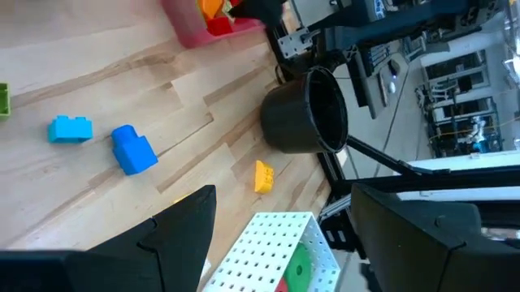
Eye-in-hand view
* **lateral move to align with the yellow block seen at x=264, y=174 (centimetres; positive means right):** -0.7
* **the yellow block seen at x=264, y=174 approach depth from fingertips (centimetres):** 37.3
